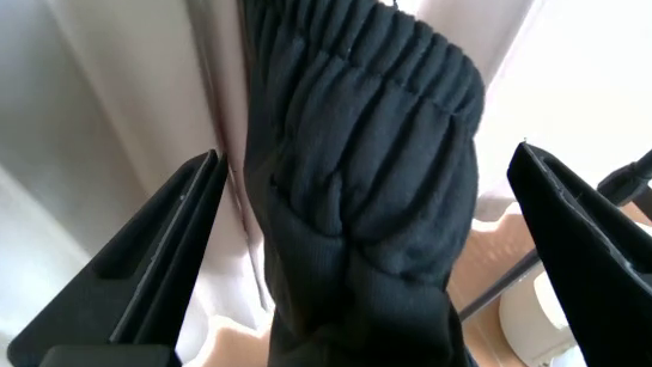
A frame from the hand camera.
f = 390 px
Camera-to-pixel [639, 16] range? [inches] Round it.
26 inches
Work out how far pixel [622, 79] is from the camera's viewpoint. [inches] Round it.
32 inches
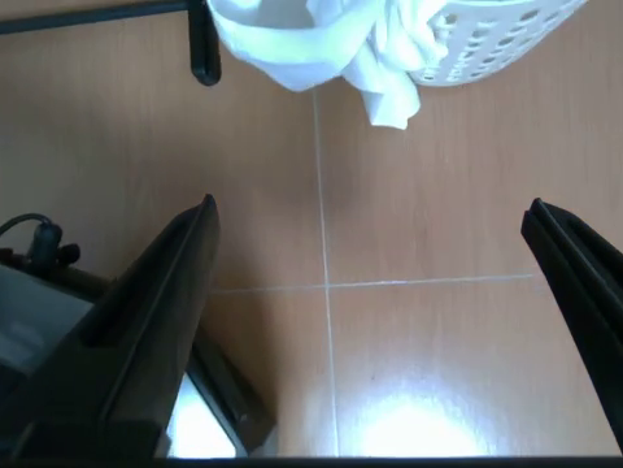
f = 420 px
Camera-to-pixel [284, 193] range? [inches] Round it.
27 inches
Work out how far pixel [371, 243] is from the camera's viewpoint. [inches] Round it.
26 inches
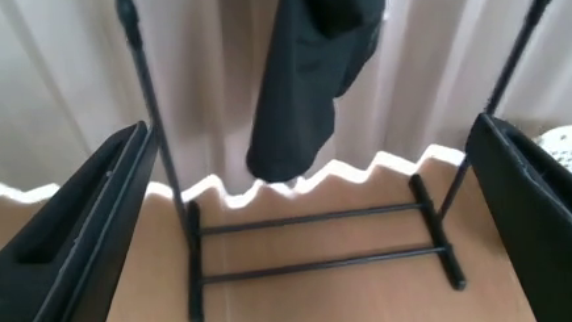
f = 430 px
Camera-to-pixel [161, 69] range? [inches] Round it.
41 inches
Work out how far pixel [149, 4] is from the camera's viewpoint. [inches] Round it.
36 inches
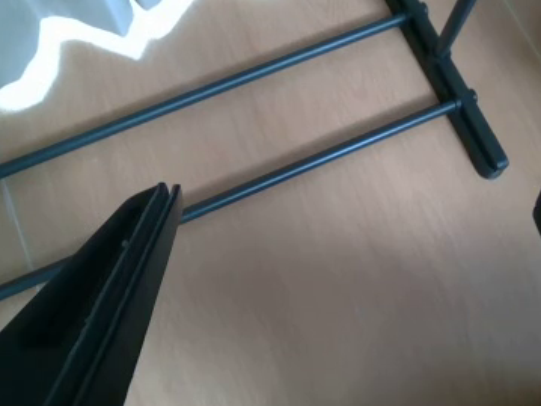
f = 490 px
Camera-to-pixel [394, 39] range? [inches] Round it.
31 inches
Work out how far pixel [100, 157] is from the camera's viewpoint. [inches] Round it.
29 inches
